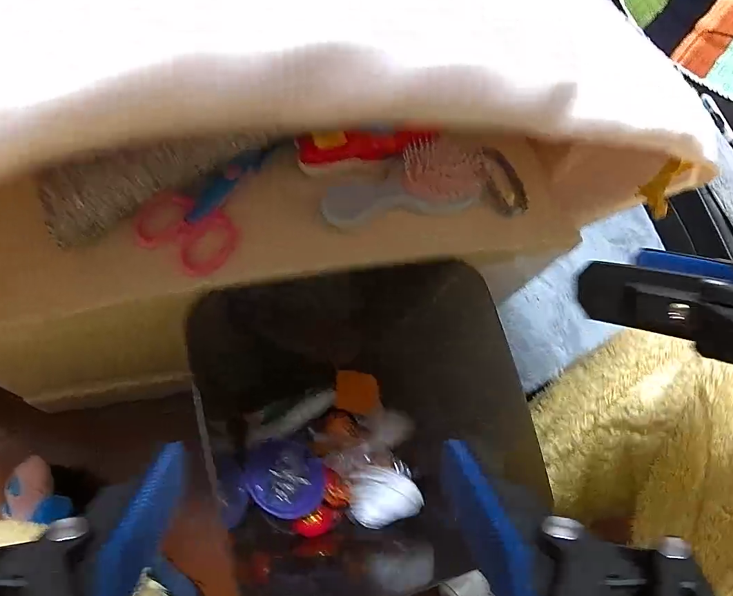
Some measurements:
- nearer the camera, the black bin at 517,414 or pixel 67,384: the black bin at 517,414
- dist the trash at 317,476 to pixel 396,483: 83 mm
